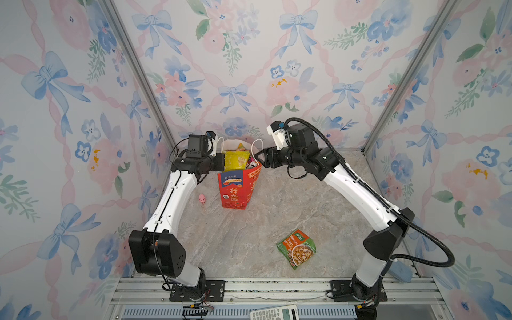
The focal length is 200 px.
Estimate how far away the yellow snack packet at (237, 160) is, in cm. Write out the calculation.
Physical size ≈ 8.8 cm
Edge pixels: (237, 150), (237, 170)
Size in pixels = 170 - 150 = 20 px
Depth = focal length * physical size / size in pixels = 200 * 8.8 / 20 = 88.0 cm
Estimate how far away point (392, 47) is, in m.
0.829
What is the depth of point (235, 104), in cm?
103.3
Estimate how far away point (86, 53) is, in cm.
62.5
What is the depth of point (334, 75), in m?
0.921
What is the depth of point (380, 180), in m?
1.130
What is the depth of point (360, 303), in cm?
72.9
